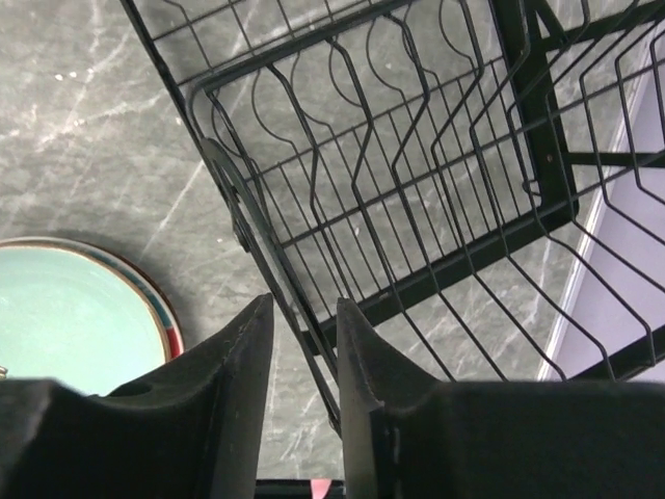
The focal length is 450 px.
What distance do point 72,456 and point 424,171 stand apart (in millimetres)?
428

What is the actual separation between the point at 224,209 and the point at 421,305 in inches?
8.84

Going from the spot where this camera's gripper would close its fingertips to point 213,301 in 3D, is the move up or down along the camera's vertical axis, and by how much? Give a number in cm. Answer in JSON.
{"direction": "down", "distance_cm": 3.1}

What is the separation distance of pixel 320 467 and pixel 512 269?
0.301m

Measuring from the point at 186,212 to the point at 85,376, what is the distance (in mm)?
161

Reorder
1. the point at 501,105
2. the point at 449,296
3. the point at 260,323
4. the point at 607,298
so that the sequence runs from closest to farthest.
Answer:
the point at 260,323
the point at 501,105
the point at 449,296
the point at 607,298

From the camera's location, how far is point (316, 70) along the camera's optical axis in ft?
1.286

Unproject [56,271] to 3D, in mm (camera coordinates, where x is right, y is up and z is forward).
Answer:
(-208, -17, 333)

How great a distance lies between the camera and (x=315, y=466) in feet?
1.613

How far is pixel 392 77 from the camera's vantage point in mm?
409

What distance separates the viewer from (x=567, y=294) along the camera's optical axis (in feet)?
1.727

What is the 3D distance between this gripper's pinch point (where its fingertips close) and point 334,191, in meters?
0.283

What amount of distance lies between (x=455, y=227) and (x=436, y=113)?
0.115m

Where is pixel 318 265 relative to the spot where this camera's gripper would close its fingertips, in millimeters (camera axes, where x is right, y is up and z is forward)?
(-4, 3, 287)

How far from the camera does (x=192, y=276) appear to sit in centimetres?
40.8

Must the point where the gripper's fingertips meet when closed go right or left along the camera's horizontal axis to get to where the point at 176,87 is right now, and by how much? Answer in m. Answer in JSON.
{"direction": "left", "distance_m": 0.117}

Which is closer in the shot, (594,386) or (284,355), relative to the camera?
(594,386)

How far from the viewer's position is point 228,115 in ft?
1.249

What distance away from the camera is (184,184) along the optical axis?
1.270ft

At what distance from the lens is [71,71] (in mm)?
345

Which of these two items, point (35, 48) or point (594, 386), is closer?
point (594, 386)

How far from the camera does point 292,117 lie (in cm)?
39.7

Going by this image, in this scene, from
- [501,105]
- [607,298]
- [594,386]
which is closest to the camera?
[594,386]

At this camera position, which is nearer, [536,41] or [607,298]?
[536,41]

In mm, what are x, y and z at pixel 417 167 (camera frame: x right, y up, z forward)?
(81, 79, 437)

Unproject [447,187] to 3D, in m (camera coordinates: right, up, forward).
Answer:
(0.114, 0.061, 0.451)

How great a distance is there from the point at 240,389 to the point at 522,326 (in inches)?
17.56
